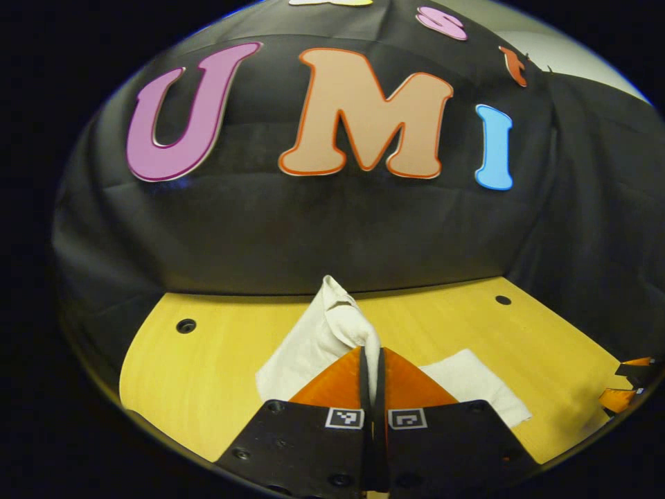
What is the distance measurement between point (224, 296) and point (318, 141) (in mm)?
442

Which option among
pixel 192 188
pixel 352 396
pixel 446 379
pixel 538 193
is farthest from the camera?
pixel 538 193

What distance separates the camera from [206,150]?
12.11 inches

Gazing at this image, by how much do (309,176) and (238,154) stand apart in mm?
138

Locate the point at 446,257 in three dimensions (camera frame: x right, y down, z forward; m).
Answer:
(0.292, 0.023, 0.516)

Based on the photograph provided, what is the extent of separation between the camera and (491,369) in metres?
0.273

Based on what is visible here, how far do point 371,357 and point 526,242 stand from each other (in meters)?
0.780

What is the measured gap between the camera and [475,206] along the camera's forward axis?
1.487 feet

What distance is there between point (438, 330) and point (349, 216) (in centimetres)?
33.0

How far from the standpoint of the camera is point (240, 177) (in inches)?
13.82

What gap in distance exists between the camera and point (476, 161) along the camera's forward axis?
0.393m

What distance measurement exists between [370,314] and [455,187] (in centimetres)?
37.9

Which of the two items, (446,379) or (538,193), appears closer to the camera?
(446,379)

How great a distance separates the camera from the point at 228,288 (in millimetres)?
472

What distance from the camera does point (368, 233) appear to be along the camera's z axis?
1.484ft

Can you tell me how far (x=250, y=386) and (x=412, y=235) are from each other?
46.7 centimetres

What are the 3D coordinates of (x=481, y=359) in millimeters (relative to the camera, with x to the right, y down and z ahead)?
(272, 244, 304)

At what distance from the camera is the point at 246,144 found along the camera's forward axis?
0.321 meters

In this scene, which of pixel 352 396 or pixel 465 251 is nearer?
pixel 352 396

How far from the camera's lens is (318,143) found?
34.0cm

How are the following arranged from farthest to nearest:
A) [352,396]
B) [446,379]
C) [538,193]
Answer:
[538,193] → [446,379] → [352,396]

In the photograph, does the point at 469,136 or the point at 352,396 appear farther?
the point at 469,136

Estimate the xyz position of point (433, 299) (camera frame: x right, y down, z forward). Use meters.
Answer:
(0.255, 0.149, 0.513)
